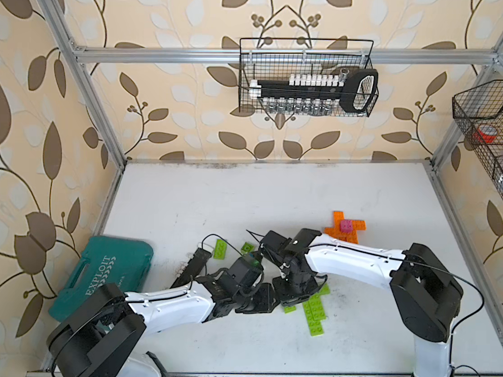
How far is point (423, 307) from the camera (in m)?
0.481
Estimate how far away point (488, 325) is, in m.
0.862
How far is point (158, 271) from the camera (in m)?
0.954
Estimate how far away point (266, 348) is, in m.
0.827
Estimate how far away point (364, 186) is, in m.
1.141
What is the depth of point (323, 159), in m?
1.252
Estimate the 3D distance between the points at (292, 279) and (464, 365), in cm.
39.4
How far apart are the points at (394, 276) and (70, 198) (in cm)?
90.2
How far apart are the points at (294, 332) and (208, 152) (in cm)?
70.0
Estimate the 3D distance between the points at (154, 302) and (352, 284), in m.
0.600
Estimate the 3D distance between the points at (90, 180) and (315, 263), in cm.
80.5
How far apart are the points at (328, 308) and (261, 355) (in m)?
0.211
